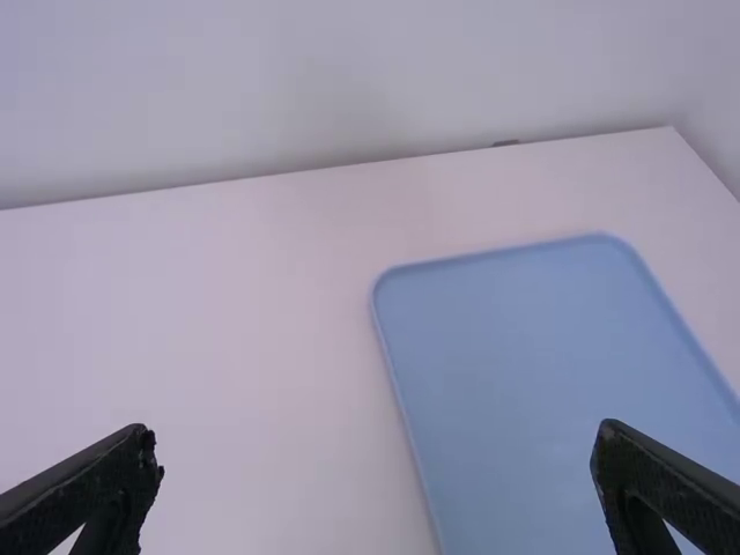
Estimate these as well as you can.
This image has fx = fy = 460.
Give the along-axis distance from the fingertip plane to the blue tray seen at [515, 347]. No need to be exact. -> roughly 0.25 m
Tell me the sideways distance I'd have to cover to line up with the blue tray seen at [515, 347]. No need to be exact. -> 0.12 m to the right
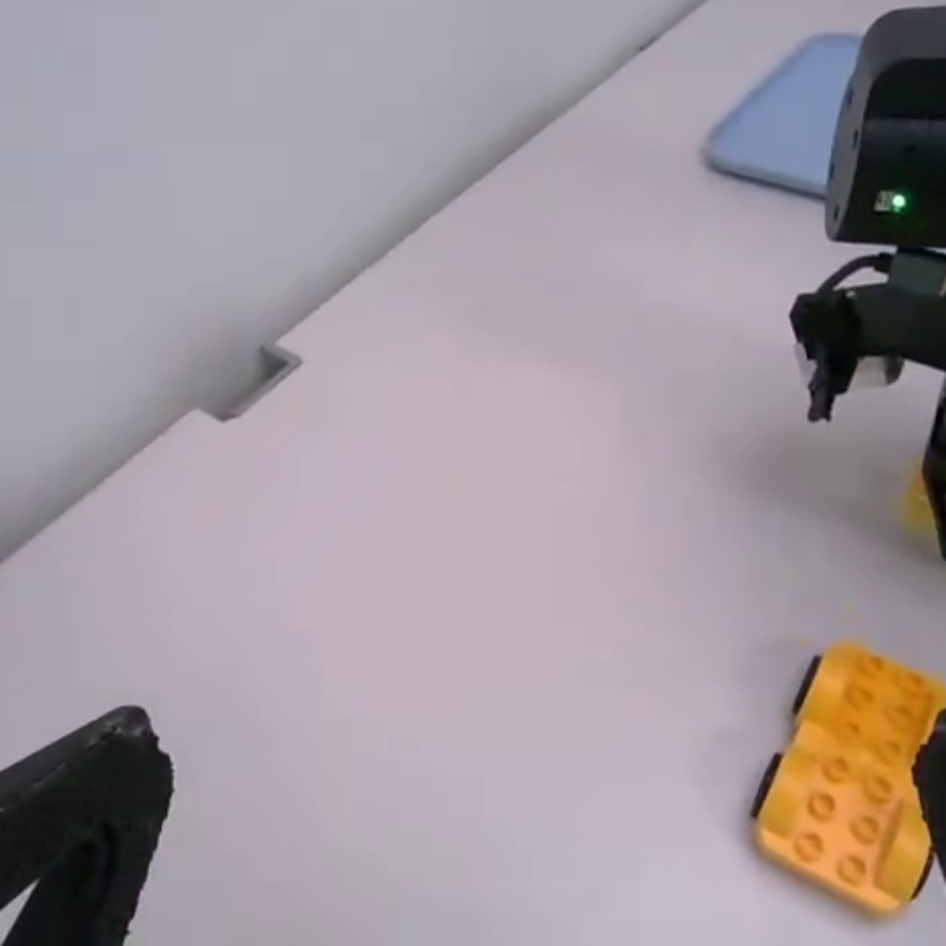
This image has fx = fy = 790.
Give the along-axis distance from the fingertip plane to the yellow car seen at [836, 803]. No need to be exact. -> roughly 0.13 m
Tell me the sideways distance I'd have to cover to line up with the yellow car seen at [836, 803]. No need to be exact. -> 0.11 m to the right
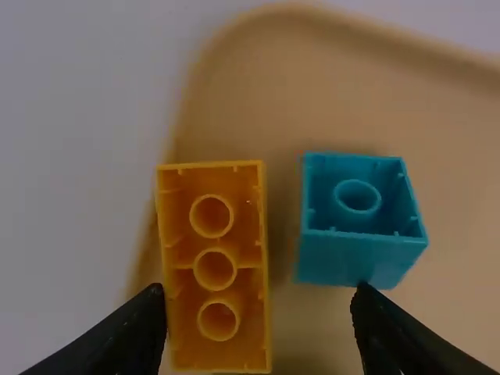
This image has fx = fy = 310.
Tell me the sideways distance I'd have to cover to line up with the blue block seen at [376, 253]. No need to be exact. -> 0.03 m to the right
